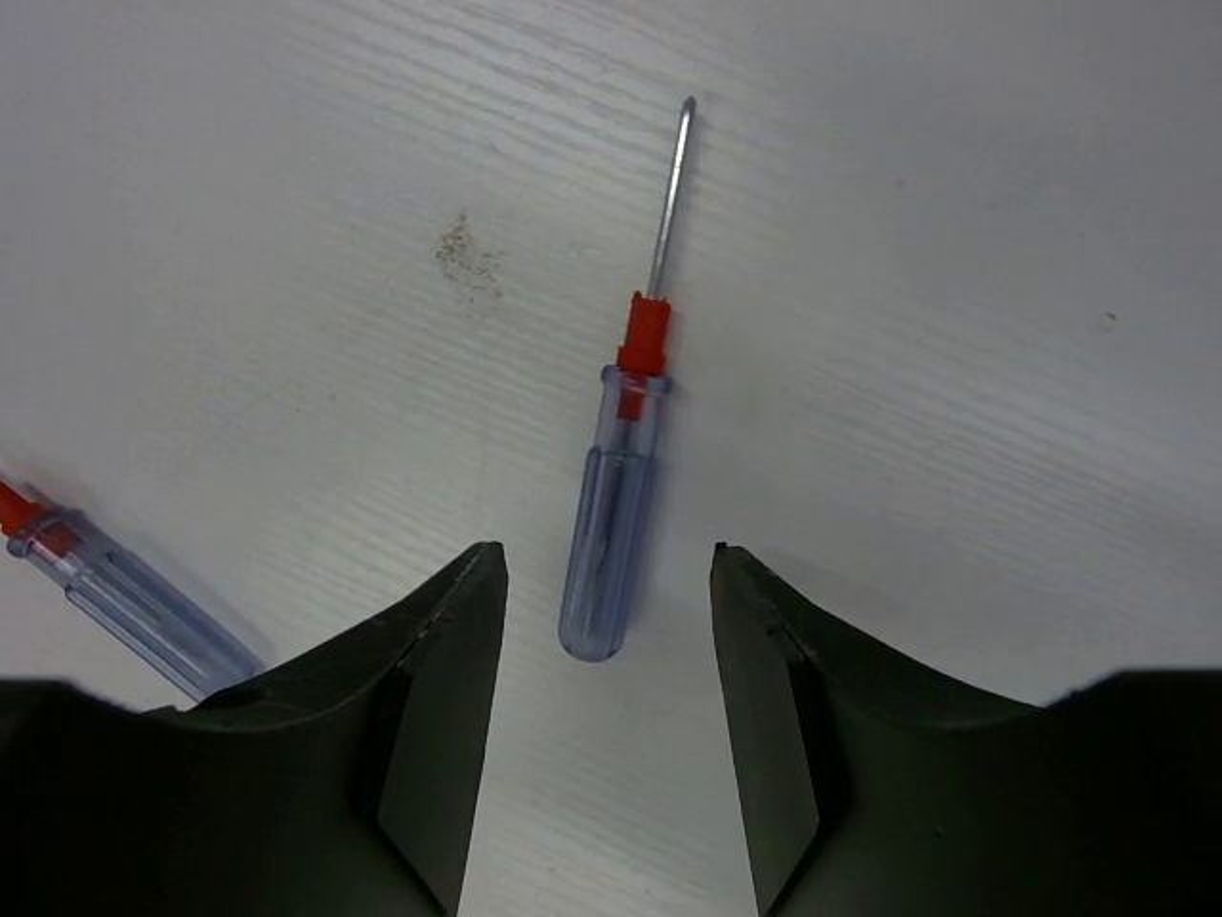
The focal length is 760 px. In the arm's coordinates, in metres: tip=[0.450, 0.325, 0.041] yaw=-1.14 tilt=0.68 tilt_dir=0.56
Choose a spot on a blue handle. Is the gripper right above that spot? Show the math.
Blue handle: at (617, 486)
Spot straight below the gripper: (616, 529)
Error right in the image ~ 0.001 m
Error up in the image ~ 0.011 m
Image right, in the arm's axes = (cos(yaw), sin(yaw)) = (cos(-1.14), sin(-1.14)) = (0.418, -0.909)
Image up, in the arm's axes = (-sin(yaw), cos(yaw)) = (0.909, 0.418)
Move = error right * image right + error up * image up = 0.001 * (0.418, -0.909) + 0.011 * (0.909, 0.418) = (0.010, 0.004) m
Target = tip + move = (0.450, 0.325) + (0.010, 0.004) = (0.460, 0.329) m
Length of the move = sqrt(0.010**2 + 0.004**2) = 0.011 m
Lined up (within 0.02 m)? 0.011 < 0.02, so yes
